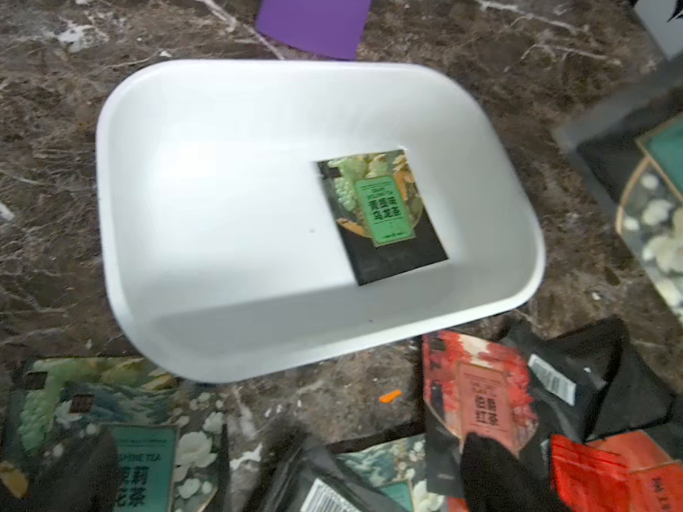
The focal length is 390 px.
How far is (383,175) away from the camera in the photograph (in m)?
0.297

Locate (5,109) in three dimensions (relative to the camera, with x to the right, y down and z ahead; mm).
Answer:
(-214, -87, 218)

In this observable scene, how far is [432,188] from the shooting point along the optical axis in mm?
311

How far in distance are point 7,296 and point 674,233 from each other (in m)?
0.301

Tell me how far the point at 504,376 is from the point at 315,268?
0.462 ft

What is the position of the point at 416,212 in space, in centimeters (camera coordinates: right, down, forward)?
(5.5, -3.2, 30.0)

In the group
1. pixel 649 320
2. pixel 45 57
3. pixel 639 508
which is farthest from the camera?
pixel 649 320

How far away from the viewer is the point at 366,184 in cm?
28.7

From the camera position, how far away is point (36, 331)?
187 millimetres

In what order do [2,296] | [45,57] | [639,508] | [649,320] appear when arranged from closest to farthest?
[2,296] < [45,57] < [639,508] < [649,320]

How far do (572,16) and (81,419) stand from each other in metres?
0.654

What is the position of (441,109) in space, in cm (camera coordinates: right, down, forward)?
(7.0, -10.0, 28.4)

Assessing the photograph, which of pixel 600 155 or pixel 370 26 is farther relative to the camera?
pixel 370 26

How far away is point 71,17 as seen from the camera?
258mm

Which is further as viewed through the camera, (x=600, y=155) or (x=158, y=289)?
(x=158, y=289)

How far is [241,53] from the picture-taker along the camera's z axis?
0.998 ft

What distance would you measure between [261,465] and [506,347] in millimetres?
180

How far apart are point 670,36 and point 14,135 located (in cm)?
84.8

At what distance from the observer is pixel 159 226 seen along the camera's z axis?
0.222m

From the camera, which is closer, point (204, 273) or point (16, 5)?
point (204, 273)

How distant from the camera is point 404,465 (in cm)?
22.3

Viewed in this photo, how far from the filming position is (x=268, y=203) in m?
0.255

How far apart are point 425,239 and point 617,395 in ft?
0.558
